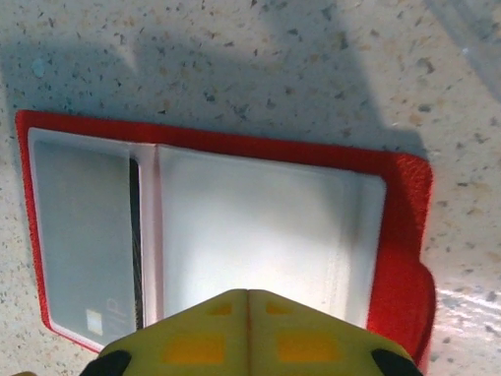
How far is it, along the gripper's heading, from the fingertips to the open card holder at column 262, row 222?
roughly 30 mm
